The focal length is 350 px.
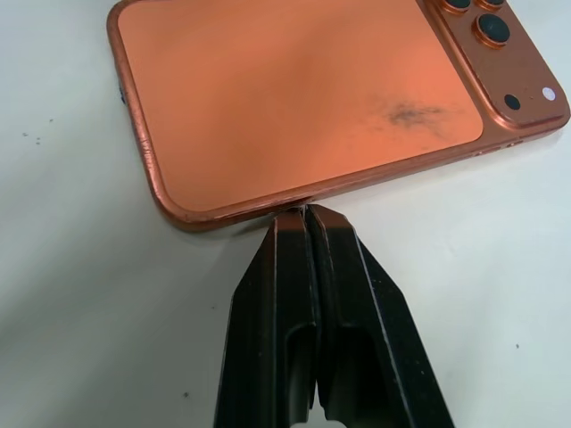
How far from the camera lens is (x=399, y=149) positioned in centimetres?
10.3

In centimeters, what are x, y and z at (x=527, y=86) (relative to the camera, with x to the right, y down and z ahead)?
(8.4, -4.3, 11.9)

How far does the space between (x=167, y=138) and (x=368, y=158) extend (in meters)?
0.056

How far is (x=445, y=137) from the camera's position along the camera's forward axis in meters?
0.107

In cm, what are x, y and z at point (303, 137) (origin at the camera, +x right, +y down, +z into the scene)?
(0.6, -2.1, 10.0)

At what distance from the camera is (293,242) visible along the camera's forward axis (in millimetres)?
71

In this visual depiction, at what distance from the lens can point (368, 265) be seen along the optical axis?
2.67 inches

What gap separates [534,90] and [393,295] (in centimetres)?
10.4

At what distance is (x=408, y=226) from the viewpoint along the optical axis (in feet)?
0.355

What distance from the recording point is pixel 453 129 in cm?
10.9

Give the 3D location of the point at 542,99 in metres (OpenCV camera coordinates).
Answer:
(0.089, -0.039, 0.119)

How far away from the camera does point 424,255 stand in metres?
0.107

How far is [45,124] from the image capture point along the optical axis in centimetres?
10.4

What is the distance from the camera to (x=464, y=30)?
12.1cm

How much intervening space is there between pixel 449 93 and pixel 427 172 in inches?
1.06

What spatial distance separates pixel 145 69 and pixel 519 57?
4.97 inches
